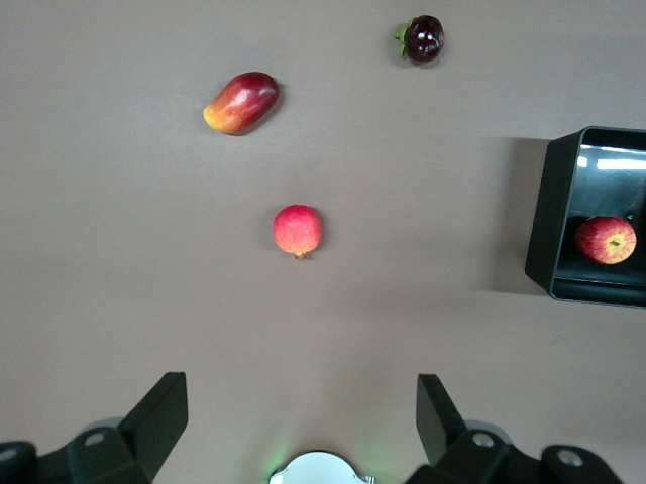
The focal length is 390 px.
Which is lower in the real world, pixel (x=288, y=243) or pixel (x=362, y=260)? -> pixel (x=362, y=260)
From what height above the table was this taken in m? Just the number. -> 0.648
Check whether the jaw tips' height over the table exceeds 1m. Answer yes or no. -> no
